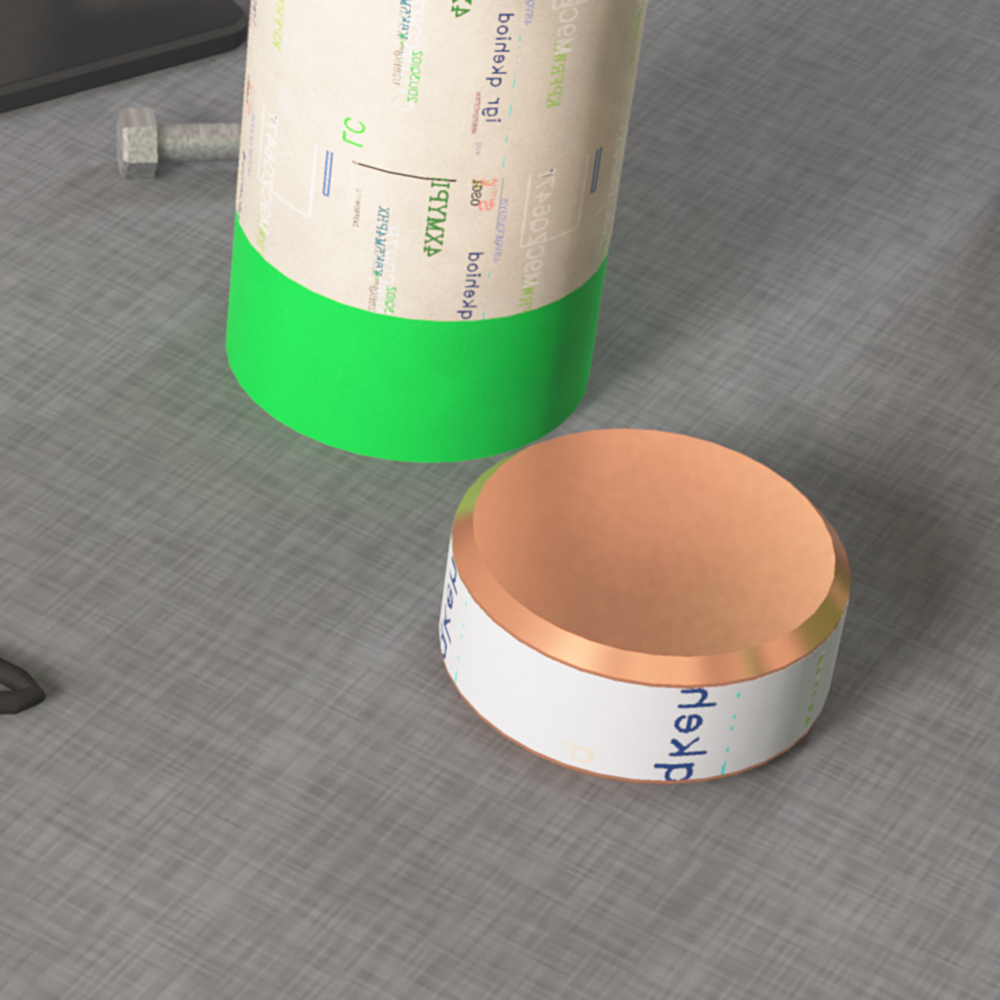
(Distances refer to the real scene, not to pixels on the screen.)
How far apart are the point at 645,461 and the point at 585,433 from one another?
15mm

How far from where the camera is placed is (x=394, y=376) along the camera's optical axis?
2.563 feet

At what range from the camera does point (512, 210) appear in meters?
0.758

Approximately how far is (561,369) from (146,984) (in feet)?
0.678

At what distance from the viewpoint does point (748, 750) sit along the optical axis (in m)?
0.713

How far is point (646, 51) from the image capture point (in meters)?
0.958

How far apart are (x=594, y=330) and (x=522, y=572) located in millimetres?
117

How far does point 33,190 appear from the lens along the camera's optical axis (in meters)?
0.868

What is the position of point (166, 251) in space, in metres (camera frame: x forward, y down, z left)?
(0.853, -0.062, 0.083)

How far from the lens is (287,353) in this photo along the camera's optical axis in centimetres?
79.0

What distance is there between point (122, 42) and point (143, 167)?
5.7 centimetres

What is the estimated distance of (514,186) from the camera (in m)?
0.754

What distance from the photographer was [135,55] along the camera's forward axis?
91.2 centimetres

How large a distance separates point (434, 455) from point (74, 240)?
120mm

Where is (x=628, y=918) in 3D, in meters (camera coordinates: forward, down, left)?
(0.684, 0.083, -0.026)

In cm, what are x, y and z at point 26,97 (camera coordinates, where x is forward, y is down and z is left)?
(89.5, -10.5, 12.3)

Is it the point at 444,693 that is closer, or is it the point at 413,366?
the point at 444,693

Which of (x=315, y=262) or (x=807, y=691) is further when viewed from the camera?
(x=315, y=262)

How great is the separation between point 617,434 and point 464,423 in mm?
51

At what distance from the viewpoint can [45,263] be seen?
843 millimetres
